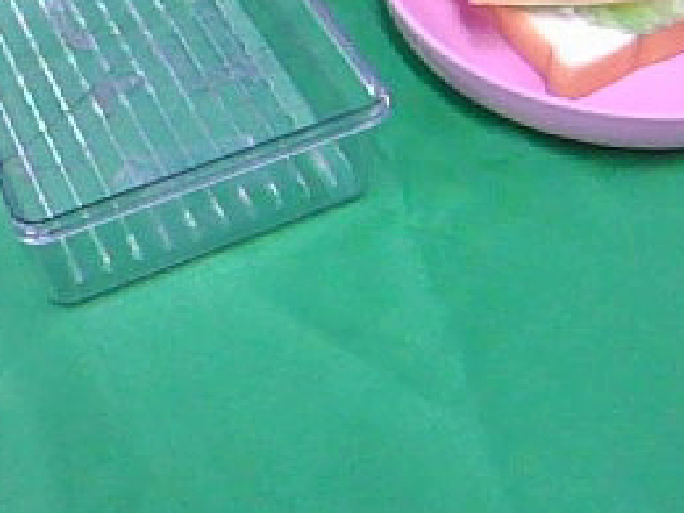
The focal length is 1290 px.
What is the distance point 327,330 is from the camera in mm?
440

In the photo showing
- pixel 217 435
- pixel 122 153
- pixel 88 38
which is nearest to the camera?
pixel 217 435

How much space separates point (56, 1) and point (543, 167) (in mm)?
219

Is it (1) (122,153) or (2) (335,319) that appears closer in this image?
(2) (335,319)

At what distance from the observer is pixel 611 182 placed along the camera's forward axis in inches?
18.96

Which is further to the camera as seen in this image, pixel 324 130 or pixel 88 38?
pixel 88 38

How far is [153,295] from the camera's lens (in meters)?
0.449

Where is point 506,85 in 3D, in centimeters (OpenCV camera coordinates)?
(6.1, -6.3, 47.5)

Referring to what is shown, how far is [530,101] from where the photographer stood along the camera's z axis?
473 mm

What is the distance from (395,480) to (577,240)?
0.383ft

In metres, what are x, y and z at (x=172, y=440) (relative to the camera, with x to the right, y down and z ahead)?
(-0.054, 0.058, 0.414)

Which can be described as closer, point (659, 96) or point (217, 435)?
point (217, 435)

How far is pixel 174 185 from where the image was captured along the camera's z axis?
424mm

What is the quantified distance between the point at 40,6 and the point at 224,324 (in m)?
0.186

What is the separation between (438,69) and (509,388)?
0.446 feet

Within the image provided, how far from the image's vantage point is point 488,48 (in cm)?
51.9

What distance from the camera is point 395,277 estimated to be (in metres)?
0.454

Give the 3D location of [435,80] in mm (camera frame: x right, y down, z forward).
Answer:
(37, -71, 515)

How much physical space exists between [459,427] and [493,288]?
0.188 feet

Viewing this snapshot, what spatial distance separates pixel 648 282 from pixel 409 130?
10.9 centimetres

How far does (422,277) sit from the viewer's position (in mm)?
454

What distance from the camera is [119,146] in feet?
1.612

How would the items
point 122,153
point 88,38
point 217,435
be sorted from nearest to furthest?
point 217,435 → point 122,153 → point 88,38
